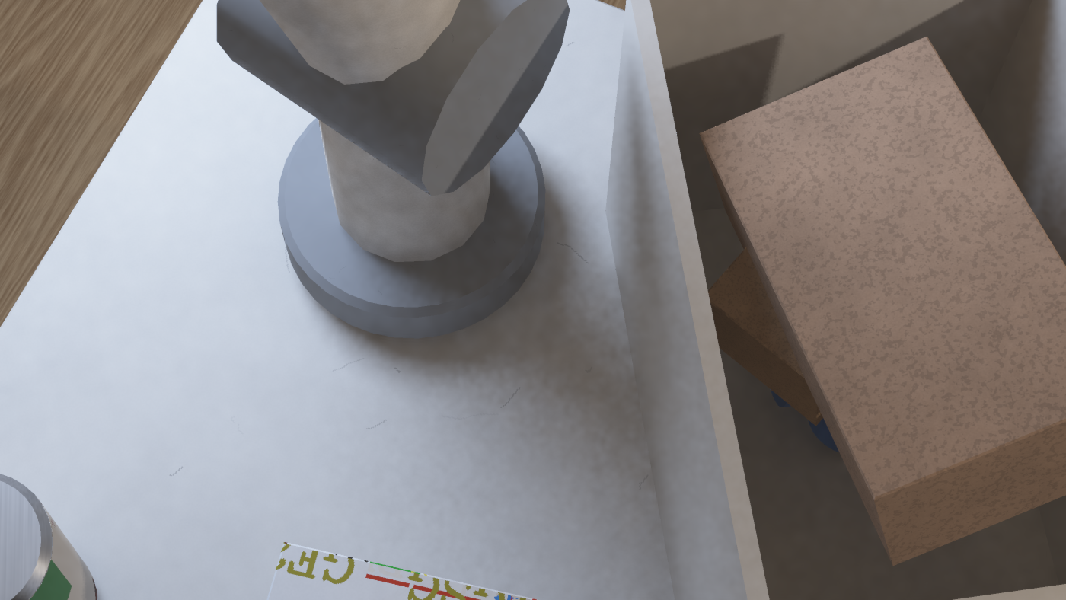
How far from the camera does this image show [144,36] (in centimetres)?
201.6

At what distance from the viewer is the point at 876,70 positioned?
822 millimetres

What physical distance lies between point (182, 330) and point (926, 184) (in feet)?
1.367

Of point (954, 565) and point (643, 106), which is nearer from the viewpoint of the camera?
point (643, 106)

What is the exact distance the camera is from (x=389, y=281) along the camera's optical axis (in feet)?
3.203

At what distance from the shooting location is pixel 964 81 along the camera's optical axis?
941 millimetres

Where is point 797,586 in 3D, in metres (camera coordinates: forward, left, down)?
(0.944, -0.132, 0.143)

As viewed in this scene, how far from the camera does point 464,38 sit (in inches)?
30.98

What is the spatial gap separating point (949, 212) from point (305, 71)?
280mm

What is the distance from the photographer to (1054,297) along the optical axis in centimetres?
73.9

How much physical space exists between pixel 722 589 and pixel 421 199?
0.840 feet

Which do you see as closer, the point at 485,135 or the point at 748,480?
the point at 485,135

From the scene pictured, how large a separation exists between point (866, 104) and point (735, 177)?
0.064 metres

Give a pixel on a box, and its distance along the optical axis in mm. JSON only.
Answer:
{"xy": [908, 293], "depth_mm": 758}

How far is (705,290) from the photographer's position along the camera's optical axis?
30.40 inches

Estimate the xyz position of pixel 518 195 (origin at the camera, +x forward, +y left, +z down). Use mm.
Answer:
(998, 8, -55)

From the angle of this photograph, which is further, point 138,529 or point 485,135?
point 138,529

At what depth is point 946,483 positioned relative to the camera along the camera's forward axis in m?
0.721
